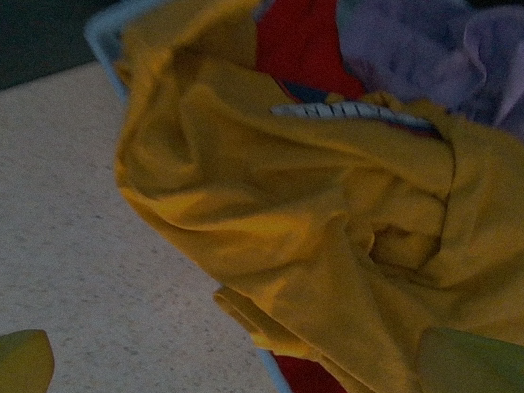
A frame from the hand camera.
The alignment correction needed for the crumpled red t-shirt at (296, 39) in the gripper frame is 58 millimeters to the right and 66 millimeters up.
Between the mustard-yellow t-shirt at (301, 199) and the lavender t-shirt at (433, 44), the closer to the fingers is the mustard-yellow t-shirt.
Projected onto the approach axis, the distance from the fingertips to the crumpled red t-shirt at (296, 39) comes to 289 millimeters.
